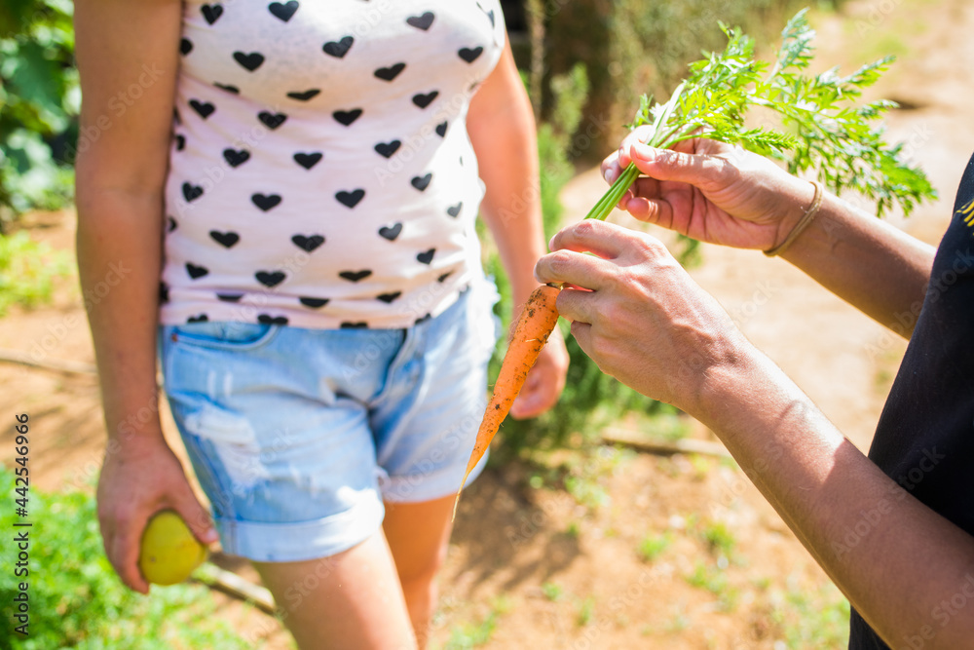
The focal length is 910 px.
I wonder which is bigger, the gold bracelet @ x=801, y=222 or the orange carrot @ x=515, y=366.
a: the orange carrot
b: the gold bracelet
-> a
Q: distance between the orange carrot @ x=515, y=366 and the gold bracelet @ x=801, y=222?
a: 0.228 m
b: 0.107 m
c: 0.486 m
d: 0.050 m
-> a
Estimate depth: the gold bracelet @ x=801, y=222.
a: 0.643 m
b: 3.016 m
c: 1.392 m
d: 0.297 m
-> a
